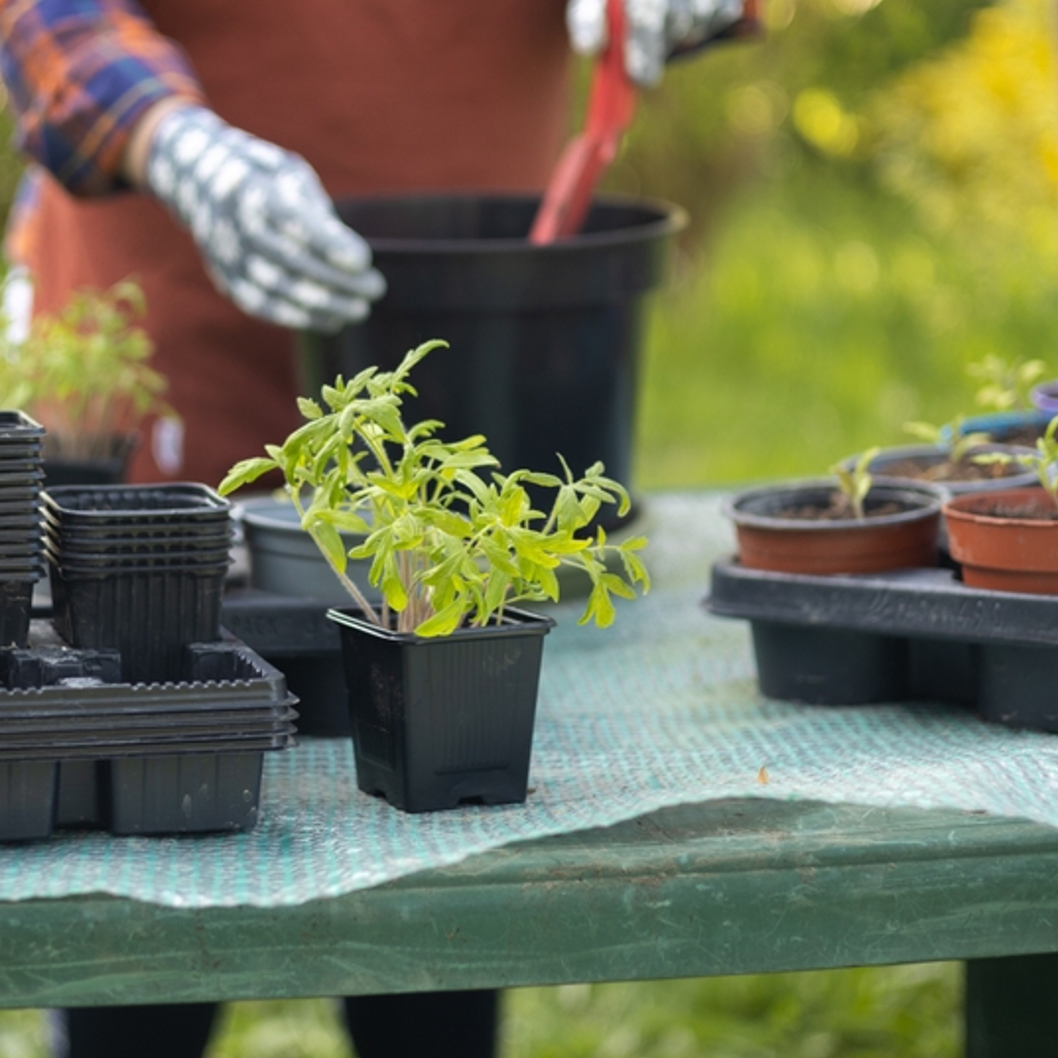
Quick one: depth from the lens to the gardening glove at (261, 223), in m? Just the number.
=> 1.508
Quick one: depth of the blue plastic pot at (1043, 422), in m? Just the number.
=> 1.580
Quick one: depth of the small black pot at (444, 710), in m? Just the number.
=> 1.238
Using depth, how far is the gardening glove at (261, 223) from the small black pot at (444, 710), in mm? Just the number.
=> 358
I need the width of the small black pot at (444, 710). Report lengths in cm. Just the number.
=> 7.7
